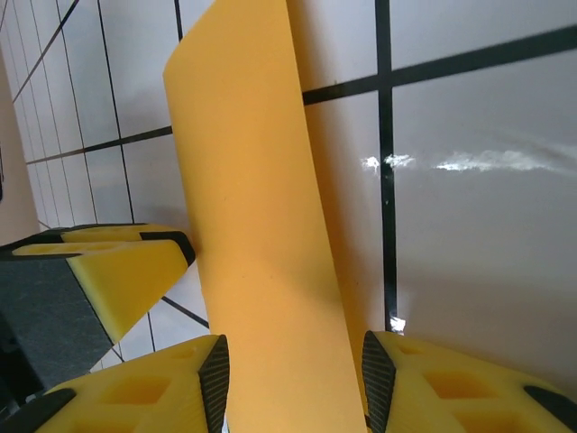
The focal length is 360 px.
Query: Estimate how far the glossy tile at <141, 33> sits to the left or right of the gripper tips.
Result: 7.8 centimetres left
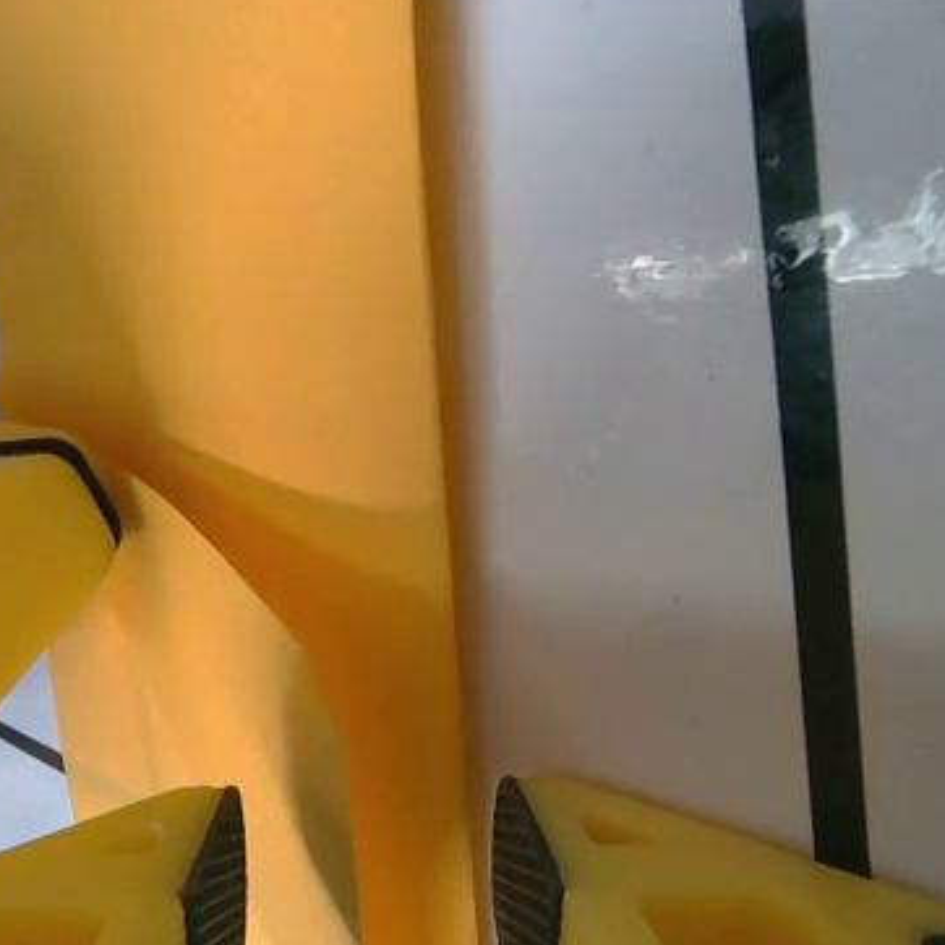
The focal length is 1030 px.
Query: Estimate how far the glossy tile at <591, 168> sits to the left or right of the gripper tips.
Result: 1.6 centimetres right
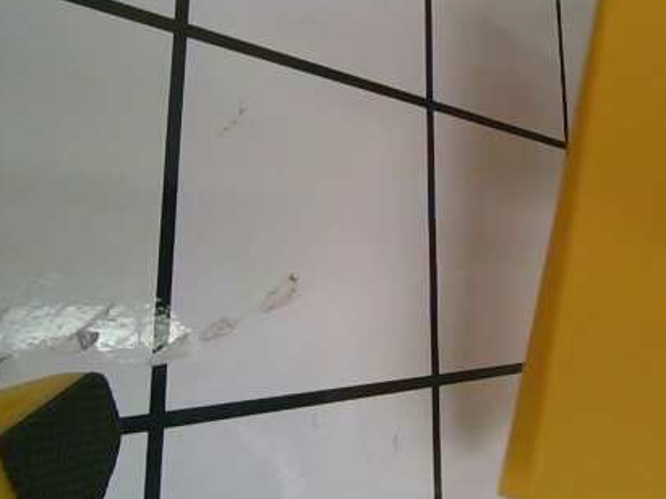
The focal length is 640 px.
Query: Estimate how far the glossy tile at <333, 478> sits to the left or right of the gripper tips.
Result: 2.6 centimetres left
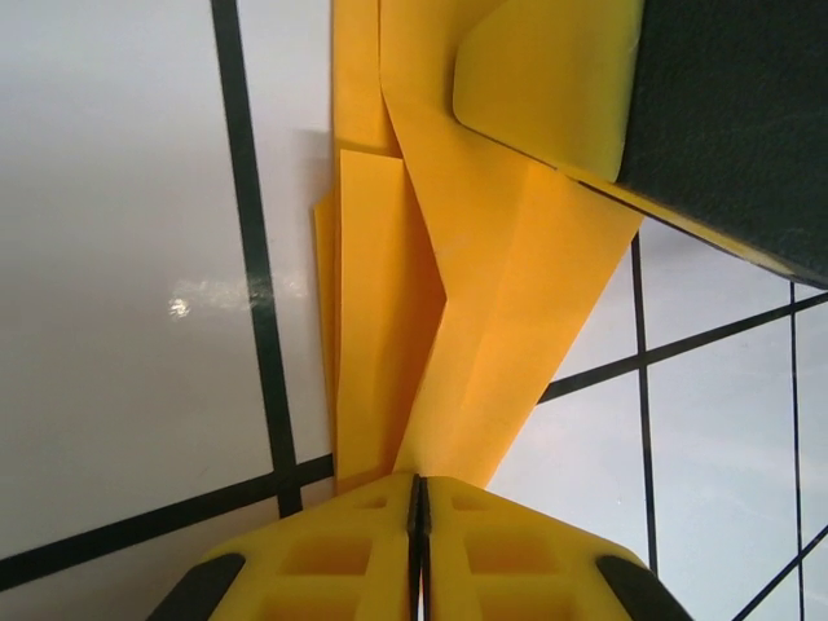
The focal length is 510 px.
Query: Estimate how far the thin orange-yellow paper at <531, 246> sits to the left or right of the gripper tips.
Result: 2.4 centimetres right
